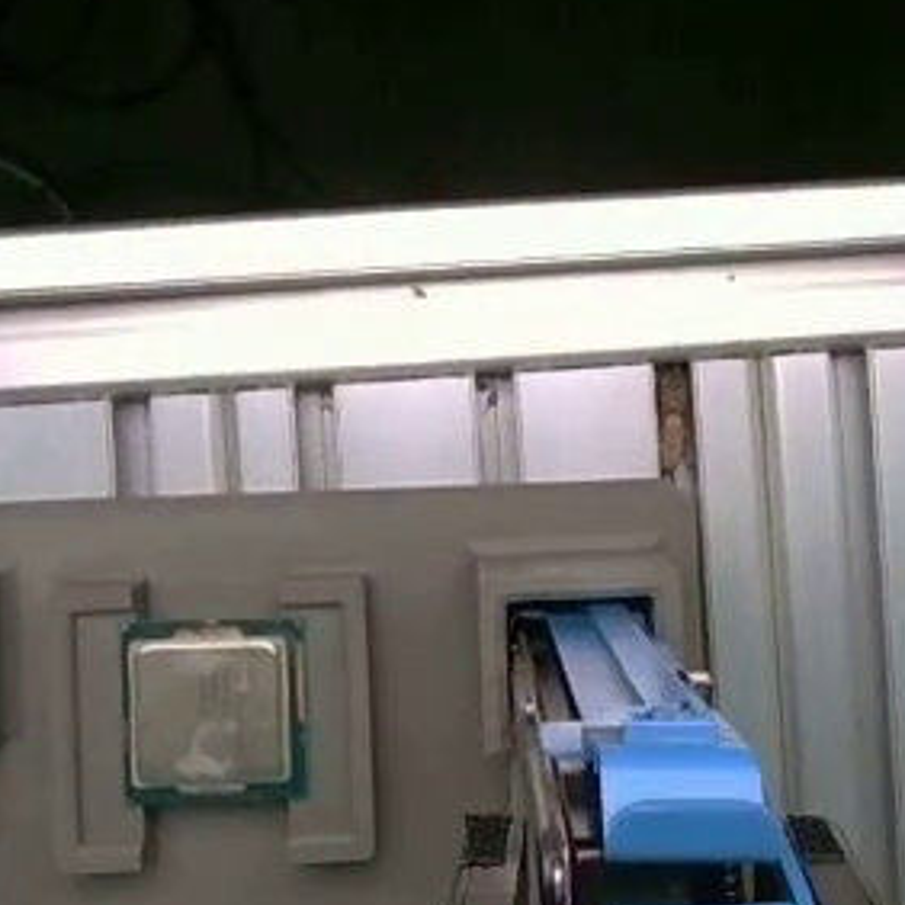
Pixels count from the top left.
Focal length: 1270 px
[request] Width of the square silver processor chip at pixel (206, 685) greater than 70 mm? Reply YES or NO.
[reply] NO
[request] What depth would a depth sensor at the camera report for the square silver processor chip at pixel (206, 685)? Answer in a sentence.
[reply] The square silver processor chip at pixel (206, 685) lies at roughly 256 mm from the camera.
